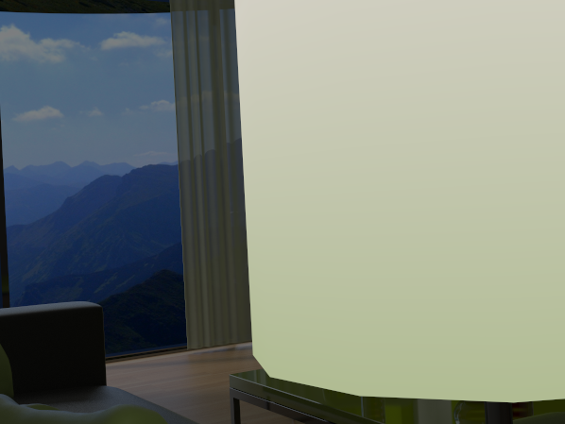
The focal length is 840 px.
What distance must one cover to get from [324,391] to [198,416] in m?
1.36

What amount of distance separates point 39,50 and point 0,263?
678 cm

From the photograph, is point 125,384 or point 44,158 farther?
point 44,158

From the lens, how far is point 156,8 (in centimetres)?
1153

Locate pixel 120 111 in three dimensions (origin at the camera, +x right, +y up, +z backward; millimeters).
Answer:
(-2201, 1364, -11493)

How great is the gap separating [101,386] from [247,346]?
2882 mm

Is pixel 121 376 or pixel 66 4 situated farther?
pixel 66 4

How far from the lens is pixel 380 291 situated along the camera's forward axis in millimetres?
371

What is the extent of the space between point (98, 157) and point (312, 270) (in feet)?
37.2

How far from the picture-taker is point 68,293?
11.3 metres

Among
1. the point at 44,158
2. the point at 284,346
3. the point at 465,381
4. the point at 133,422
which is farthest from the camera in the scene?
the point at 44,158

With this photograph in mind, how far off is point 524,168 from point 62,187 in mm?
11402

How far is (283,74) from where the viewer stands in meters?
0.41

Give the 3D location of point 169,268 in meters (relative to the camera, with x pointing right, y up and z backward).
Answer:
(-1.54, -0.77, -11.56)

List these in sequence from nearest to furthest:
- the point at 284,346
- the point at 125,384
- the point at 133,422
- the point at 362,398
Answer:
the point at 284,346 → the point at 133,422 → the point at 362,398 → the point at 125,384

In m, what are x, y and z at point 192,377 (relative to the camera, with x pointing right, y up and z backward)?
(-0.51, -0.93, -4.77)

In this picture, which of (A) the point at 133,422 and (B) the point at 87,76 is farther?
(B) the point at 87,76

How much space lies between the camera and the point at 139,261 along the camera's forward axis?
1152 cm

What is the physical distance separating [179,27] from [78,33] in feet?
20.7

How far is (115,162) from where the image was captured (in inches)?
452

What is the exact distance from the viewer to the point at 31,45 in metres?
11.2

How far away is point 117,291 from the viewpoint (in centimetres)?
1148

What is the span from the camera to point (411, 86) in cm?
36
